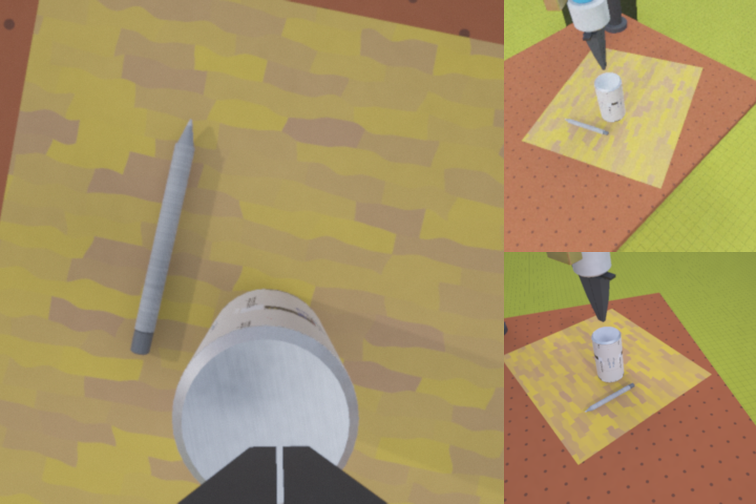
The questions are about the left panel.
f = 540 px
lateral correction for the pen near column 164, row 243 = left
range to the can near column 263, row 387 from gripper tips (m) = 0.04
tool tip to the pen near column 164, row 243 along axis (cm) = 14
